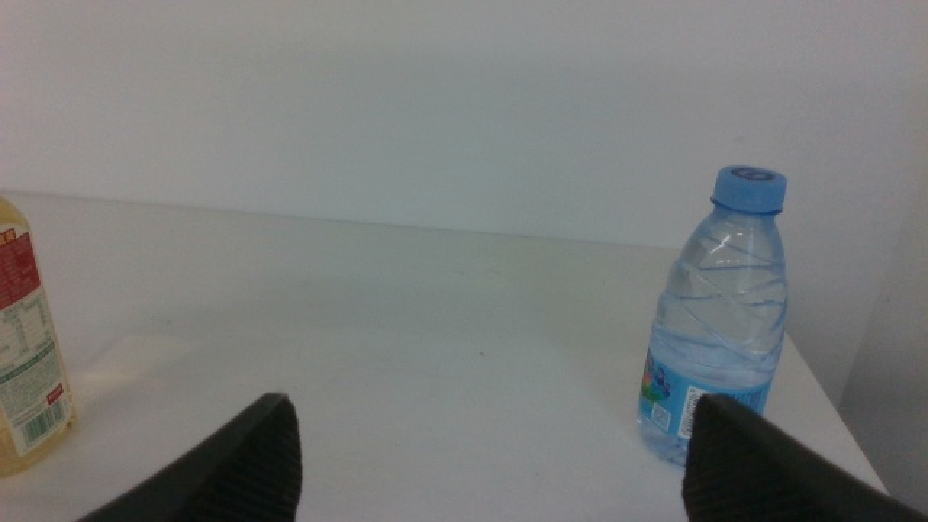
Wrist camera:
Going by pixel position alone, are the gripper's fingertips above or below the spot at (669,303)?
The gripper's fingertips appear below the spot at (669,303) in the camera image.
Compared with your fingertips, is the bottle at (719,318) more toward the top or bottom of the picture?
The bottle at (719,318) is closer to the top edge than the fingertips.
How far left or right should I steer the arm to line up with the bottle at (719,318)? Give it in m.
Close to 0.116 m right.
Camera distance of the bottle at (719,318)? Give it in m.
It's about 0.318 m away.
